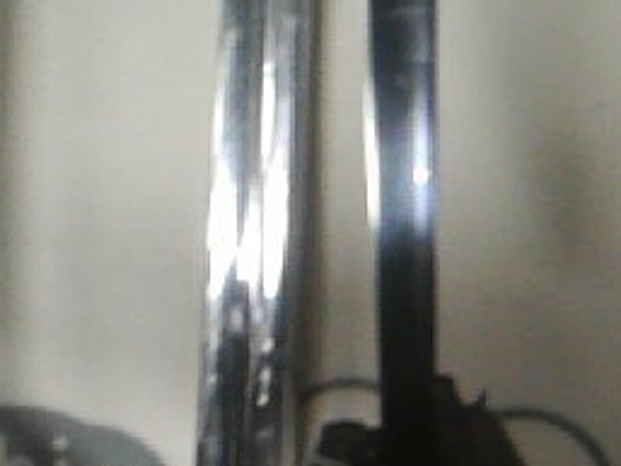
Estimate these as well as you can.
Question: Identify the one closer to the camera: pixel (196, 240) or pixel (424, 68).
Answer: pixel (424, 68)

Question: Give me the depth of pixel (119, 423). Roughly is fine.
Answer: approx. 16 centimeters

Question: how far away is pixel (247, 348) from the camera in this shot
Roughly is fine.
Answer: approx. 15 centimeters

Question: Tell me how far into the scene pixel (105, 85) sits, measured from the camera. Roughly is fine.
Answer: approx. 15 centimeters

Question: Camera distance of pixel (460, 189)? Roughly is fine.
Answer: approx. 14 centimeters

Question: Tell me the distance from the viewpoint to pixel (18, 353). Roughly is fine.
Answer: approx. 16 centimeters

